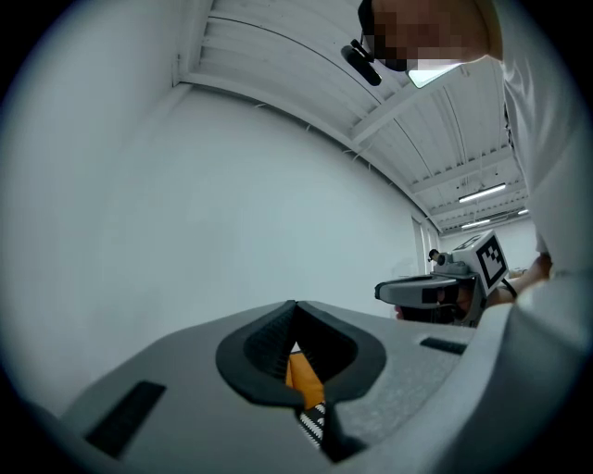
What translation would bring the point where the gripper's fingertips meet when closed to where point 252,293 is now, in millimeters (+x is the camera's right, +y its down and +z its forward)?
(-273, 299, 698)

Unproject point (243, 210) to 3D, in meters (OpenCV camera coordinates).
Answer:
(-0.346, -0.169, 0.886)

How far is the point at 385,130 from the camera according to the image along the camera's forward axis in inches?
54.72

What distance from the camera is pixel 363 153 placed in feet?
5.258

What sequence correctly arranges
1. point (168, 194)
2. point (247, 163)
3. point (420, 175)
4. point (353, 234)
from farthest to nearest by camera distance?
point (420, 175) → point (353, 234) → point (247, 163) → point (168, 194)

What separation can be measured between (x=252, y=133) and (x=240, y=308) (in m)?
1.362

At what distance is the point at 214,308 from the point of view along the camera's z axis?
0.681 m

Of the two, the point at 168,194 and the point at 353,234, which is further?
the point at 353,234

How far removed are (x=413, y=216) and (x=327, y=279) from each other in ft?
8.752

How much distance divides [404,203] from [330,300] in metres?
2.459

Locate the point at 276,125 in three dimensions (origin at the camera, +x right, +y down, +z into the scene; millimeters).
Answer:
(-189, -1112, 1181)

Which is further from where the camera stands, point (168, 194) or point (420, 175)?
point (420, 175)

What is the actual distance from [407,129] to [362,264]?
191.1cm

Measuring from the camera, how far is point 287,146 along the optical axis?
3.884 ft

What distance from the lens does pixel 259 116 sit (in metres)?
1.110

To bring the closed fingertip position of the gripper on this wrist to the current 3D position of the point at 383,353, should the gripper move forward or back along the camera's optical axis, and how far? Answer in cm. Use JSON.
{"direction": "back", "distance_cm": 7.0}

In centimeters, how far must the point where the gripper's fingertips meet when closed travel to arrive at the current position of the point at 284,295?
87.0

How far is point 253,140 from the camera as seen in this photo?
3.366ft

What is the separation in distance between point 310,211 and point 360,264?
750mm

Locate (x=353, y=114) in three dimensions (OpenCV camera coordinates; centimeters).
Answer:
(69.3, -146.2, 128.8)

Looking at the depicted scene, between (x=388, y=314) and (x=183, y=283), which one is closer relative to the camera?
(x=183, y=283)

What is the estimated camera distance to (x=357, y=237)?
137.3 cm

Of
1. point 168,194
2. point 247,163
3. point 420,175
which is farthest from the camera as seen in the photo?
point 420,175

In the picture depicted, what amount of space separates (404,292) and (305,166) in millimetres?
1305

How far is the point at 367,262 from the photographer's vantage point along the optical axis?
54.64 inches

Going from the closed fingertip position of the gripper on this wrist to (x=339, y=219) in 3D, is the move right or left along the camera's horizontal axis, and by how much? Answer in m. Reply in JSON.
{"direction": "right", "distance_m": 0.413}

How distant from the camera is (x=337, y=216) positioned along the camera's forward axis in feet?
4.252
